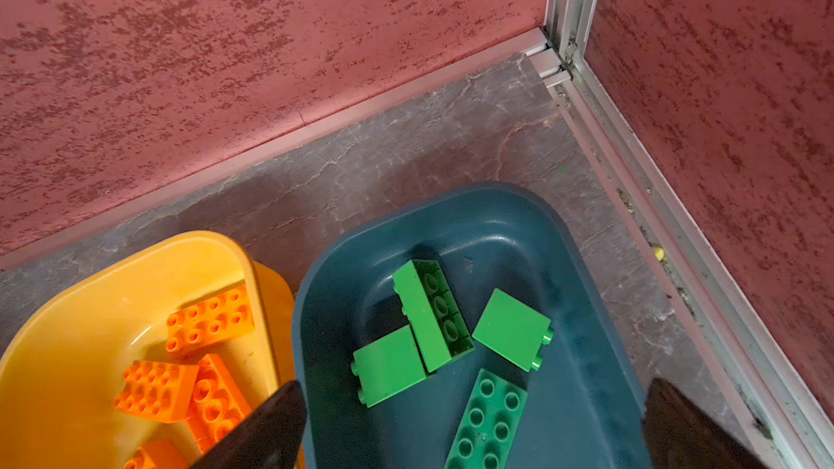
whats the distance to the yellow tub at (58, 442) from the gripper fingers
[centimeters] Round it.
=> 29 cm
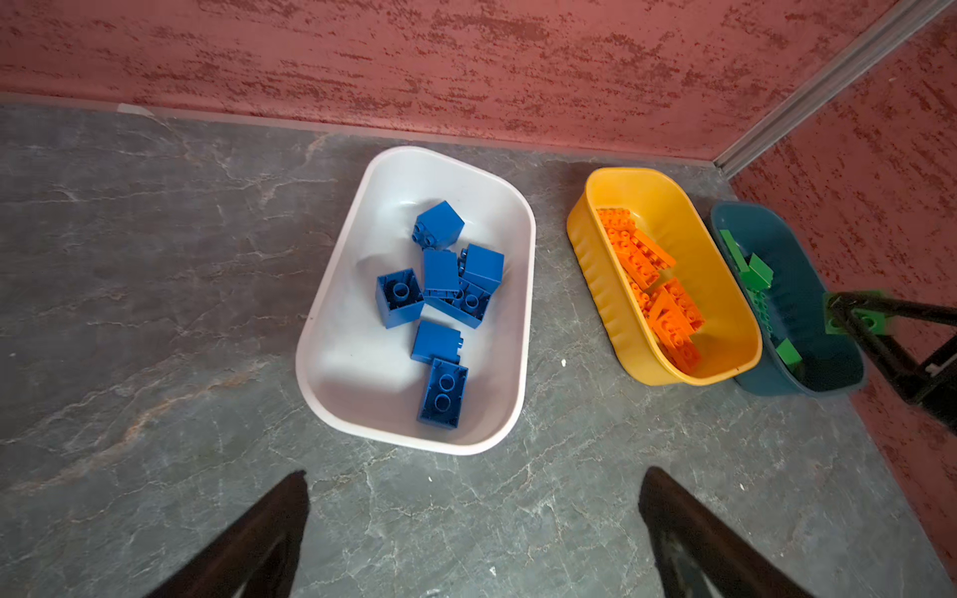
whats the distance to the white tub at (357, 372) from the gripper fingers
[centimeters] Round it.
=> 22 cm
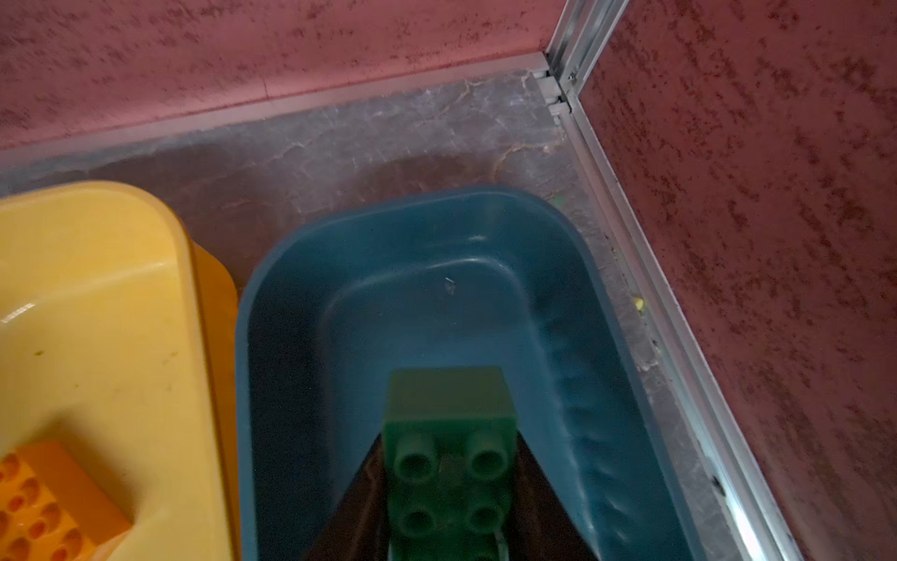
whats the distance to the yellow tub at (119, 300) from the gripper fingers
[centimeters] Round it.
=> 22 cm
